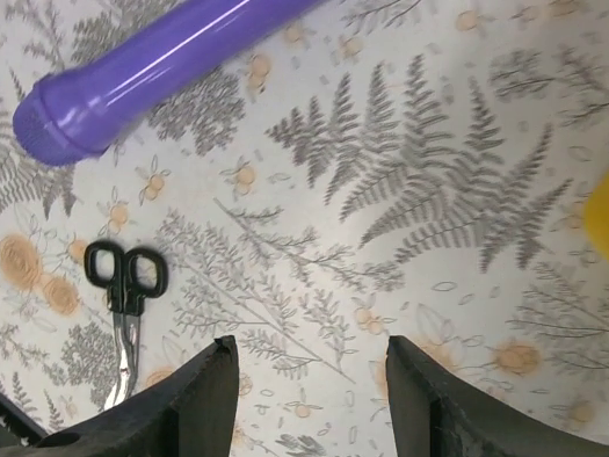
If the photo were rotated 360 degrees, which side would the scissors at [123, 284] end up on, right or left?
left
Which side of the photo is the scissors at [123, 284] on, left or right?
left
